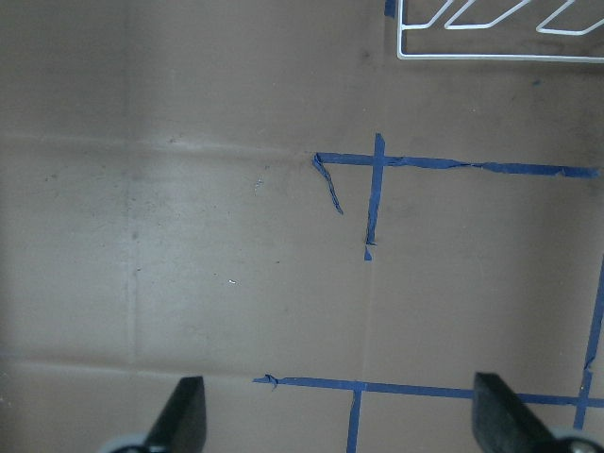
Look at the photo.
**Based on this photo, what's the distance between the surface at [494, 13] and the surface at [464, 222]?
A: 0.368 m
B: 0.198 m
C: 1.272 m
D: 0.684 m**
B

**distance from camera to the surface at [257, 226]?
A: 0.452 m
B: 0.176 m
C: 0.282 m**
A

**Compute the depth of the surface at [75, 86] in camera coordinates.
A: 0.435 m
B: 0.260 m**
A

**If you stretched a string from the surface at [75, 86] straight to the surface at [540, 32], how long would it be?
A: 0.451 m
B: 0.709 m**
A

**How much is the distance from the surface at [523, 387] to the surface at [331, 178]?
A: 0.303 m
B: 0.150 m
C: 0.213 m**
A

